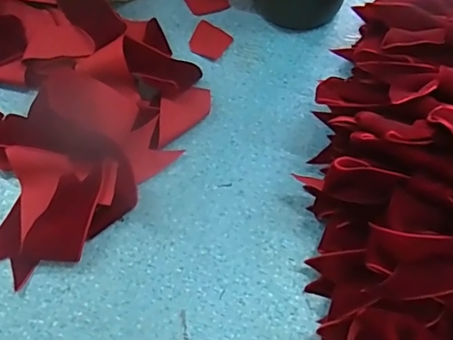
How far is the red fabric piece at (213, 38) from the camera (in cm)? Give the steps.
Edges: (193, 32), (226, 50)
Actual span: about 3.3 cm
Apparent span = sqrt((226 - 193)^2 + (50 - 32)^2) = 38 px
Focal length: about 490 px
Depth = focal length * actual span / apparent span = 490 * 3.3 / 38 = 42.6 cm
